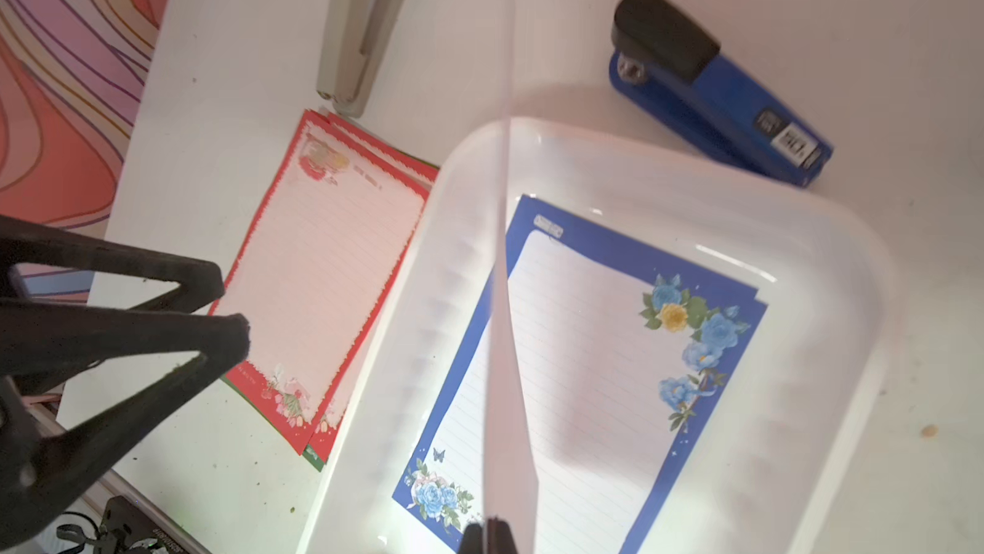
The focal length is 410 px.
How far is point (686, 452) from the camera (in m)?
0.268
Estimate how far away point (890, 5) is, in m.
0.254
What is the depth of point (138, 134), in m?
0.514
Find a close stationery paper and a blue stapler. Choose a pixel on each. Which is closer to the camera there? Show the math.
Close stationery paper: at (340, 211), depth ≈ 38.8 cm
Blue stapler: at (672, 72), depth ≈ 24.7 cm
Comparison: 24.7 < 38.8
Answer: blue stapler
